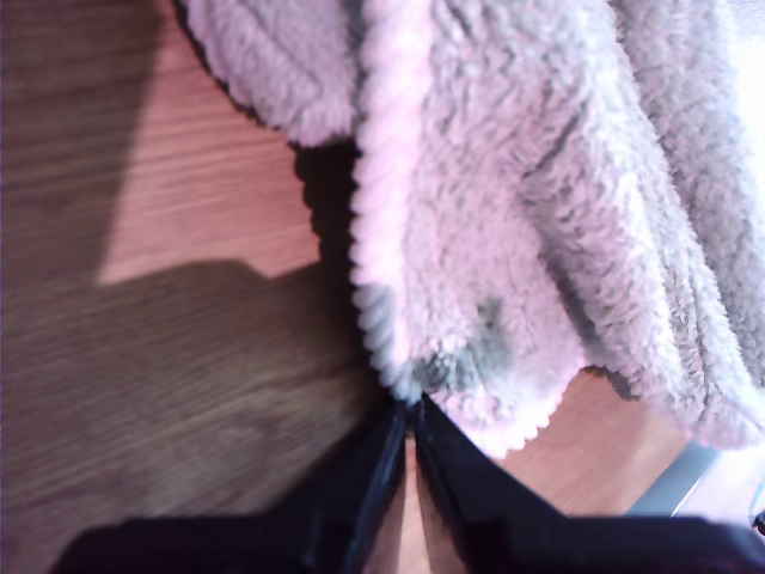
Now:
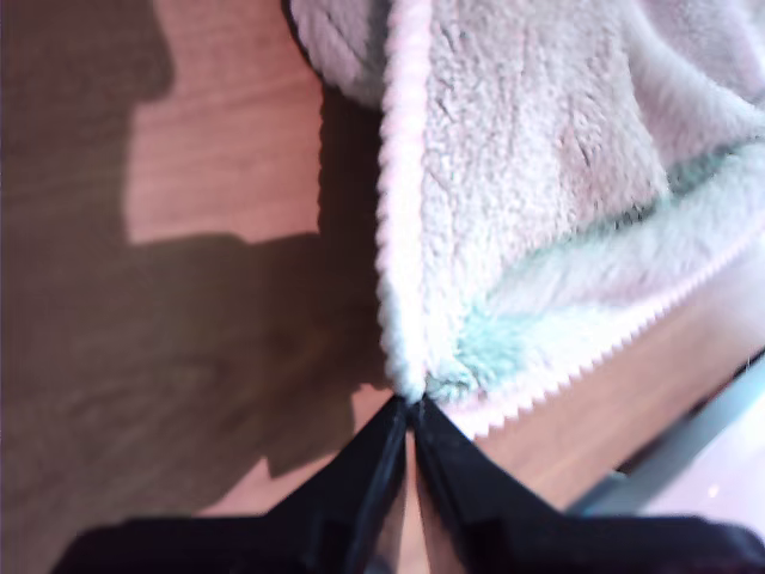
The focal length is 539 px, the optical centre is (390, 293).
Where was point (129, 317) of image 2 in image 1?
out of view
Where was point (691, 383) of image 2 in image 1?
[662, 452]
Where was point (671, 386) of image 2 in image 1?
[642, 460]
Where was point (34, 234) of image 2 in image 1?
out of view
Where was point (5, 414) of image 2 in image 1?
out of view
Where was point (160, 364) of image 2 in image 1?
out of view
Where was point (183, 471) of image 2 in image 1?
out of view
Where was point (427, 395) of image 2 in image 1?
on the gripper
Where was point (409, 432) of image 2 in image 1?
on the gripper
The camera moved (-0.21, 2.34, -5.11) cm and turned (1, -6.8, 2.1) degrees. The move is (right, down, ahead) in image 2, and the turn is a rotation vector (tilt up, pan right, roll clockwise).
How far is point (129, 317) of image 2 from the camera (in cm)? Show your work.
In image 1: out of view, so can't triangulate
Depth by eye ≈ 13.0 cm
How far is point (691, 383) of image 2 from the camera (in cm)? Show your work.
In image 1: (662, 452)
Lens distortion: small
Corrected for the turn = (662, 452) rotated by (-1, 6.8, -2.1) degrees = (756, 462)
Parallax in y = 462 - 383 = 79 px
Pixels from centre = 462 - 293 = 169 px
Depth = (focal length * move down - pixels from centre * move ahead) / parallax = (539 * 2.34 - 169 * (-5.11)) / 79 = (1261.26 - (-863.59)) / 79 = 2124.85 / 79 = 26.9 cm
